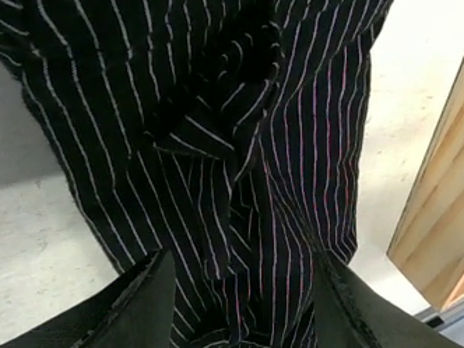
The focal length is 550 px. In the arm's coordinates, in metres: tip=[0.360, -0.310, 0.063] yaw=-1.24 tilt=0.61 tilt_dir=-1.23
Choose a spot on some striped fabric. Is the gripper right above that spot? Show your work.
Striped fabric: pixel (180, 7)
Going straight down, the gripper lands at: (204, 205)
Offset right in the image ≈ 0.002 m
Offset up in the image ≈ 0.062 m
Image right, in the arm's axes = (cos(yaw), sin(yaw)) = (cos(-1.24), sin(-1.24)) = (0.325, -0.946)
Image up, in the arm's axes = (-sin(yaw), cos(yaw)) = (0.946, 0.325)
Move = offset right × image right + offset up × image up = 0.002 × (0.325, -0.946) + 0.062 × (0.946, 0.325) = (0.059, 0.018) m
New position = tip + move = (0.360, -0.310) + (0.059, 0.018) = (0.419, -0.292) m
Distance to move = √(0.059² + 0.018²) = 0.062 m
Lined up (within 0.02 m)? 0.062 ≥ 0.02, so no
